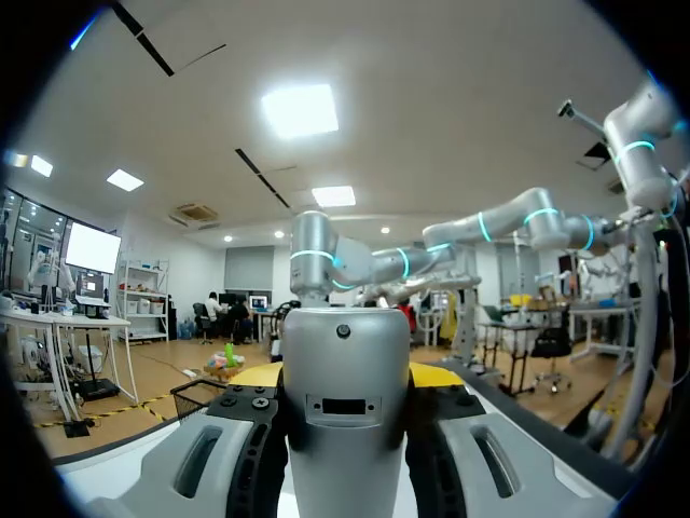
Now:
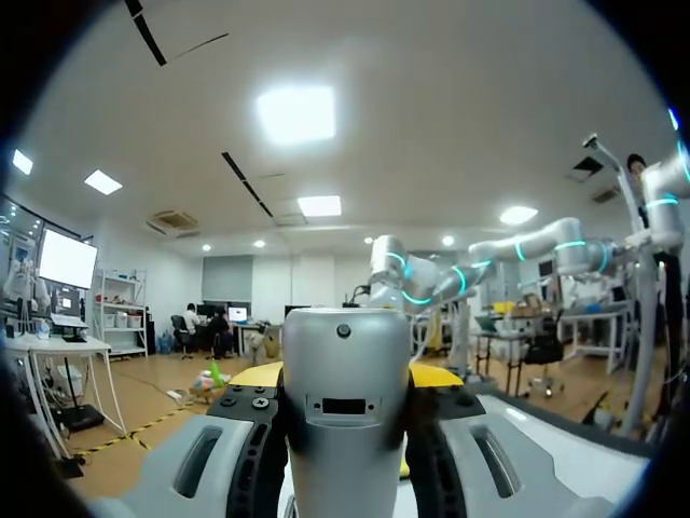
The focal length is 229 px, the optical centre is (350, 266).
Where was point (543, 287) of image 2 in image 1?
[561, 281]
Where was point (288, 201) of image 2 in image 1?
[303, 192]
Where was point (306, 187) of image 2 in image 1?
[318, 178]
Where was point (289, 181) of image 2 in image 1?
[301, 174]
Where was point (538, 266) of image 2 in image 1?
[557, 259]
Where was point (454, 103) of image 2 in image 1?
[451, 90]
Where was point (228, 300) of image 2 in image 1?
[249, 289]
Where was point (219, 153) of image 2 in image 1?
[232, 150]
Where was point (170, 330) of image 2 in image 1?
[192, 317]
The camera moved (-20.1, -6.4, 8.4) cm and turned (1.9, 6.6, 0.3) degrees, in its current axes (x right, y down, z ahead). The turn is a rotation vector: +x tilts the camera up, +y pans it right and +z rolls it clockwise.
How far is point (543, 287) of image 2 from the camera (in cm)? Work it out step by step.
Match in image 1: (561, 281)
Lens distortion: too large to triangulate
Depth: about 390.5 cm
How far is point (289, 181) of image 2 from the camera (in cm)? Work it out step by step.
Match in image 1: (301, 174)
Lens distortion: too large to triangulate
Depth: about 264.5 cm
